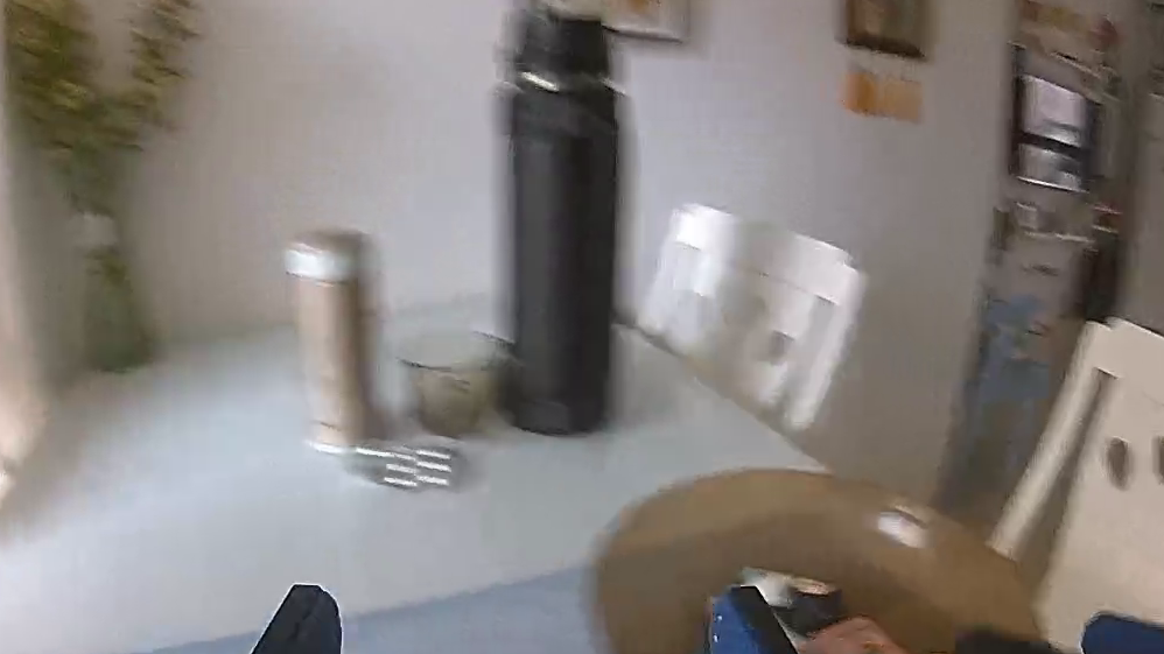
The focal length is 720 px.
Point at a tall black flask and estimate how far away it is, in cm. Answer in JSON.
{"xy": [561, 99], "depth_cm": 55.1}
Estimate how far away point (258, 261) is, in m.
0.921
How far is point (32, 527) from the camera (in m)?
0.518
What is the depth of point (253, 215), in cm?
89.5
